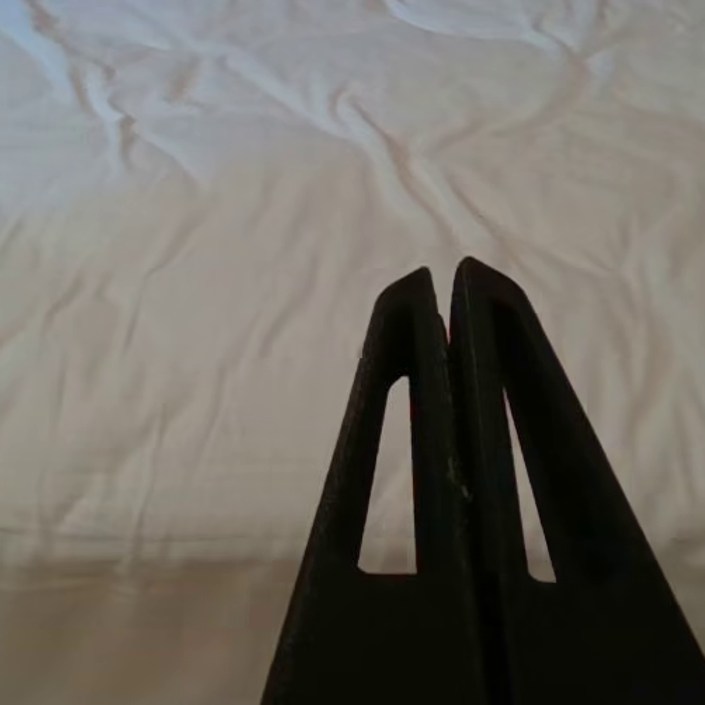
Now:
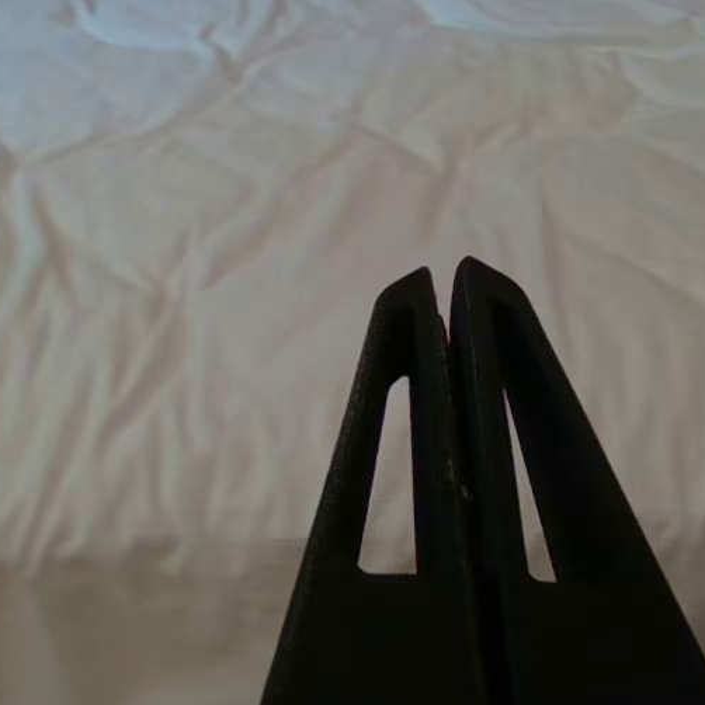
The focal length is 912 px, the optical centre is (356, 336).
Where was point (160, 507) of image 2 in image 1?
[703, 500]
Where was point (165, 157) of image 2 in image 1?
[562, 147]
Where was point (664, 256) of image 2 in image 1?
out of view
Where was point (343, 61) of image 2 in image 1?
[692, 53]
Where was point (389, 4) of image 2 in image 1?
out of view
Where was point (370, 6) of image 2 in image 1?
out of view
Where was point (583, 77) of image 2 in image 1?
out of view
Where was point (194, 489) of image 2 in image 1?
out of view
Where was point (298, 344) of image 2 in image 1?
out of view
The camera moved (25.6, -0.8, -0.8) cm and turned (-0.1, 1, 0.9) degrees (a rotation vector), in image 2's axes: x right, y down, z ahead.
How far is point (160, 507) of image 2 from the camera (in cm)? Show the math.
In image 1: (703, 500)
Lens distortion: small
Without the rotation = (703, 500) rotated by (0.1, -1, -0.9) degrees = (687, 492)
Parallax in x = 687 − 160 = 527 px
Pixels from centre = 687 − 356 = 331 px
Depth = (focal length × move right − pixels from centre × move ahead) ÷ parallax = (912 × 25.6 − 331 × (-0.8)) ÷ 527 = (23347.2 − (-264.8)) ÷ 527 = 23612 ÷ 527 = 44.8 cm
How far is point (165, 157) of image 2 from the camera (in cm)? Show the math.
In image 1: (562, 147)
Lens distortion: small
Without the rotation = (562, 147) rotated by (0.1, -1, -0.9) degrees = (542, 143)
Parallax in x = 542 − 165 = 377 px
Pixels from centre = 542 − 356 = 186 px
Depth = (focal length × move right − pixels from centre × move ahead) ÷ parallax = (912 × 25.6 − 186 × (-0.8)) ÷ 377 = (23347.2 − (-148.8)) ÷ 377 = 23496 ÷ 377 = 62.3 cm
